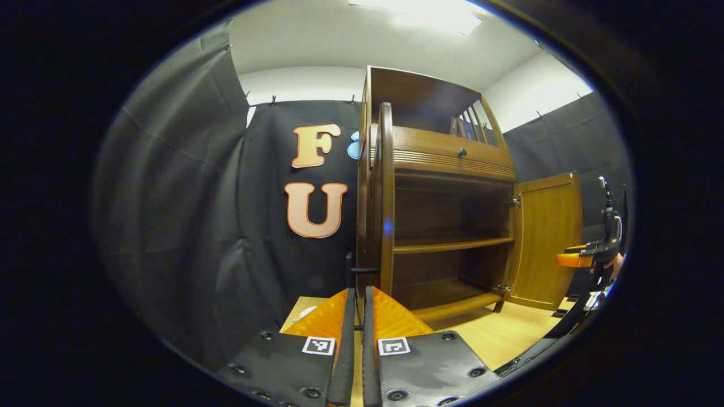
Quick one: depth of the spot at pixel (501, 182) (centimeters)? 50.2 cm.
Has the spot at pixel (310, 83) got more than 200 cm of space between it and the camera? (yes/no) No
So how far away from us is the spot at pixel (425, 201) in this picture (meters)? Somewhere near 0.837 m.
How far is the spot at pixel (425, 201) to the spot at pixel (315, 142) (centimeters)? Roughly 70.9 cm.
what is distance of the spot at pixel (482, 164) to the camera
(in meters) Around 0.495 m.
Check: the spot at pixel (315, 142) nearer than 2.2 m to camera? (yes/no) Yes
